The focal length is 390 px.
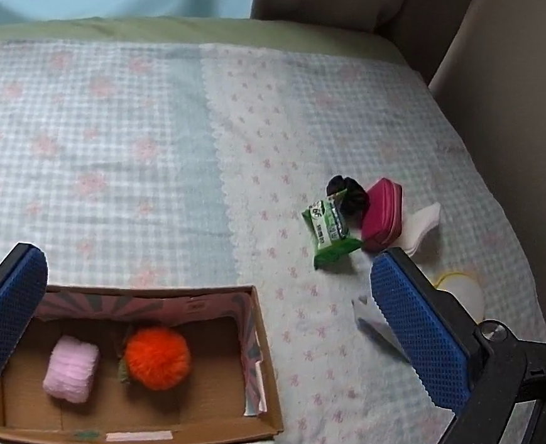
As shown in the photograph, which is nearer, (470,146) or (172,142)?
(172,142)

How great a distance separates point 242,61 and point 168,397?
0.620 meters

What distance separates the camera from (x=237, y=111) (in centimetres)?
66.5

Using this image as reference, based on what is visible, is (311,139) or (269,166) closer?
(269,166)

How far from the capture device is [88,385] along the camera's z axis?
0.376 m

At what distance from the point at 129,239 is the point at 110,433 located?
0.268 m

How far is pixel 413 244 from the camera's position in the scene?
1.909ft

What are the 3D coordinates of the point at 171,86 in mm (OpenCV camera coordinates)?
(-184, -246, 657)

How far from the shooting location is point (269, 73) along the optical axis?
73.1 cm

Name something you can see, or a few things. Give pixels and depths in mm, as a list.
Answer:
- cardboard box (264, 383): 382 mm

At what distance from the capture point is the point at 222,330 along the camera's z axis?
0.477m

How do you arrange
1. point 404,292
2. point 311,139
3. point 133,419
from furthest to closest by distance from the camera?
point 311,139 → point 133,419 → point 404,292

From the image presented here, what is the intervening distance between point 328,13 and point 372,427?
35.06 inches

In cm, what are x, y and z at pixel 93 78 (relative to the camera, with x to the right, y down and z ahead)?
(-33.0, -25.8, 62.0)

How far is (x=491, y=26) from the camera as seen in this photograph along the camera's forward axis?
0.784m

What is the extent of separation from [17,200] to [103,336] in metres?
0.244

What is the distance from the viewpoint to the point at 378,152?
699 mm

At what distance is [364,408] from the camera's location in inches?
18.56
